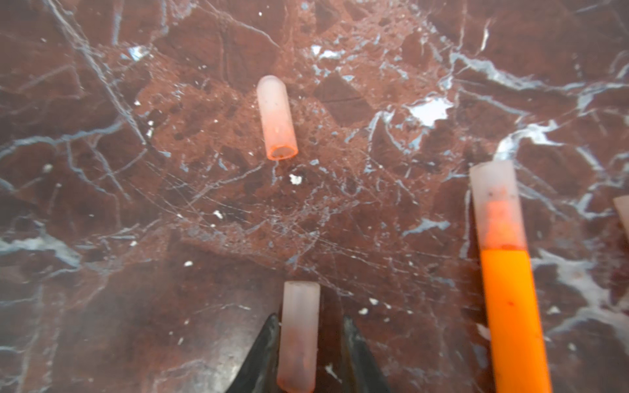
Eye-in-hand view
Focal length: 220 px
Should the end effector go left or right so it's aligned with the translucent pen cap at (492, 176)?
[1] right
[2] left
[1]
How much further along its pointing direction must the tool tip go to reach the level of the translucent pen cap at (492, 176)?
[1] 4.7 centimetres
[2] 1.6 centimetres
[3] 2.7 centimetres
[3]
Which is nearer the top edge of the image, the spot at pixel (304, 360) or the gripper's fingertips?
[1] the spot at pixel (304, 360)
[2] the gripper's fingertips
[2]
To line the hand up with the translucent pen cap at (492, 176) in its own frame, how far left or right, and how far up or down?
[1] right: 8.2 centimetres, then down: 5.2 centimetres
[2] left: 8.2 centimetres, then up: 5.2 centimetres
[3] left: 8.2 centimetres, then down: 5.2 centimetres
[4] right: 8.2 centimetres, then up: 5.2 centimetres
[4]
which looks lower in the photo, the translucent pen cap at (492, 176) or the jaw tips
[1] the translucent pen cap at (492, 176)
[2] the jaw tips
[2]
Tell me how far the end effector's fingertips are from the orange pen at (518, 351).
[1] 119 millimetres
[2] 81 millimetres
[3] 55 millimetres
[2]
